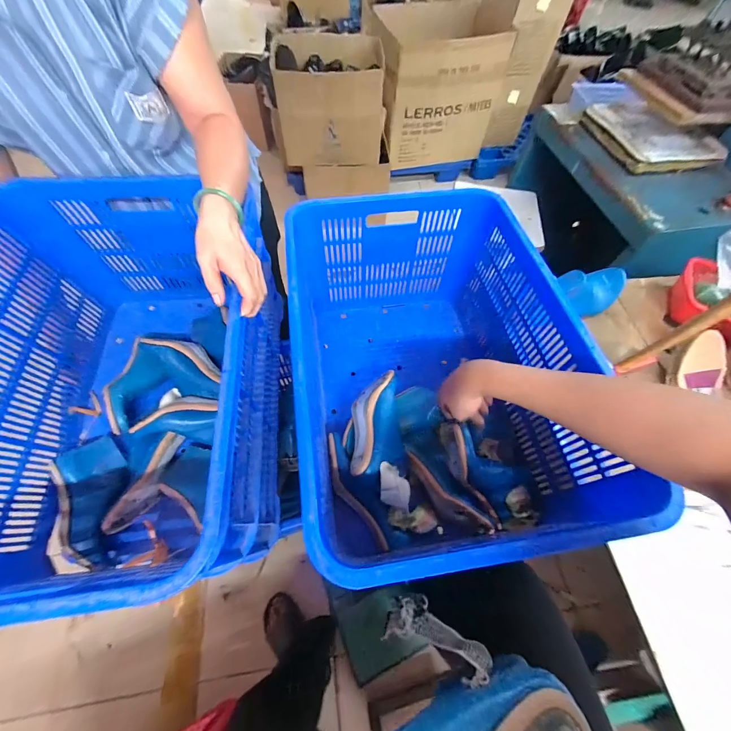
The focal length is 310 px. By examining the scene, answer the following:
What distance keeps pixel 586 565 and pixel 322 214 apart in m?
1.334

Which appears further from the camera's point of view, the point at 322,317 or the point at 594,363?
the point at 322,317

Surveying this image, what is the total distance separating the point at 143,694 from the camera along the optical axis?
3.626ft

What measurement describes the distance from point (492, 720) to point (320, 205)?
27.25 inches

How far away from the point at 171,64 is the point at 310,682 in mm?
1464

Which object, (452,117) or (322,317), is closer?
(322,317)

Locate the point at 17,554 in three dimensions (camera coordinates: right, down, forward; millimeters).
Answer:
(-546, 297, 494)

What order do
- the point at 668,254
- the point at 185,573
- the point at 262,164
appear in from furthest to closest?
the point at 262,164 → the point at 668,254 → the point at 185,573

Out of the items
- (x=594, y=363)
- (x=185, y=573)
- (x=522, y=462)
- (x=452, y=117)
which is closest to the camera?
(x=185, y=573)

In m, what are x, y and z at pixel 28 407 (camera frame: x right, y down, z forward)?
(-0.582, 0.072, 0.544)

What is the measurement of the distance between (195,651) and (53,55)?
1.509 meters

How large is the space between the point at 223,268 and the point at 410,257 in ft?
1.538

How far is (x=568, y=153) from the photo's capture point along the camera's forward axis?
983 millimetres

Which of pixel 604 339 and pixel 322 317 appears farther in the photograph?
pixel 322 317

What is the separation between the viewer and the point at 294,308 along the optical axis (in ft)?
1.518

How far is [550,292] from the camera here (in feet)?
1.638

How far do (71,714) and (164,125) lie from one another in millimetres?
1707

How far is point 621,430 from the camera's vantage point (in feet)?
1.073

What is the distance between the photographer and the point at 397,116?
1807 millimetres

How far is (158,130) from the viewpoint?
0.505m

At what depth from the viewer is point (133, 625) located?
1.115 meters

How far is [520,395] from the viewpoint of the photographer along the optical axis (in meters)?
0.410

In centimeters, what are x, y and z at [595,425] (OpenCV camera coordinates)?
(25.4, 6.6, 34.8)
